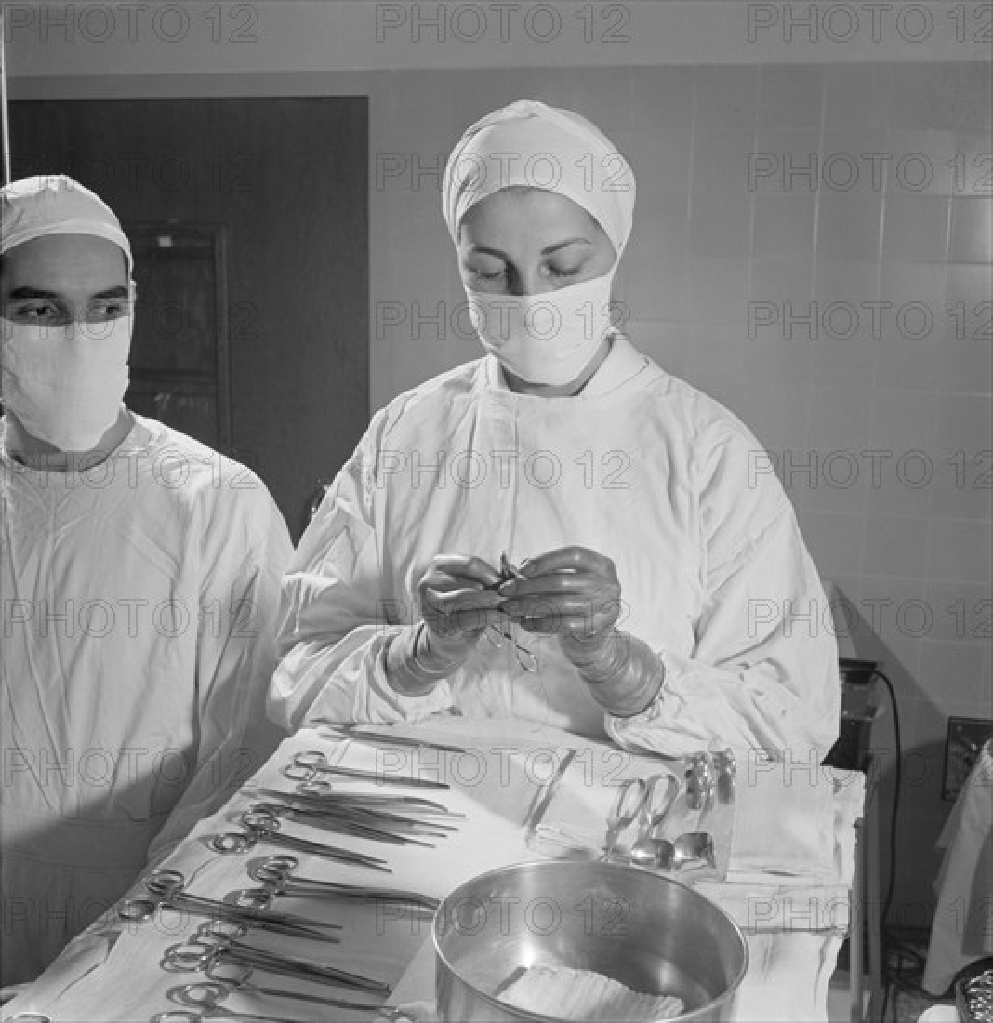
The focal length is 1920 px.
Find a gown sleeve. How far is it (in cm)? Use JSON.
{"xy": [231, 650], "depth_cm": 212.2}
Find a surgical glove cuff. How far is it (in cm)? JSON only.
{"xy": [618, 672], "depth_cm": 178.2}
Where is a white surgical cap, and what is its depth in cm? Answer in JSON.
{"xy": [540, 166], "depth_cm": 190.0}
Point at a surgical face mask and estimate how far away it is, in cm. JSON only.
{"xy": [543, 328], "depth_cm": 197.4}
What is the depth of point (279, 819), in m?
1.714
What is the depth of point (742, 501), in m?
1.907
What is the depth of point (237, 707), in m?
2.115
